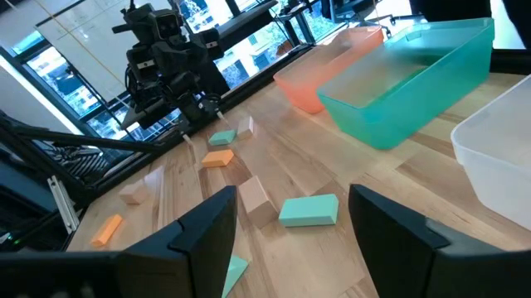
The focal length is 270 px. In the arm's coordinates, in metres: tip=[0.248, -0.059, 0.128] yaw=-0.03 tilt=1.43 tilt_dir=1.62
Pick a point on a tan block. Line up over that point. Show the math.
Tan block: pixel (260, 209)
Where the gripper would land: below the picture
Offset right in the picture ≈ -0.089 m
Offset up in the picture ≈ 0.150 m
Picture right, in the arm's axes = (cos(yaw), sin(yaw)) = (cos(-0.03), sin(-0.03)) = (1.000, -0.030)
Picture up, in the arm's axes = (-sin(yaw), cos(yaw)) = (0.030, 1.000)
Move = offset right · picture right + offset up · picture up = -0.089 · (1.000, -0.030) + 0.150 · (0.030, 1.000) = (-0.084, 0.153) m
Target = tip + move = (0.248, -0.059) + (-0.084, 0.153) = (0.164, 0.094) m
Length of the move = √((-0.084)² + 0.153²) = 0.175 m
Lined up already (within 0.02 m)? 0.175 ≥ 0.02, so no
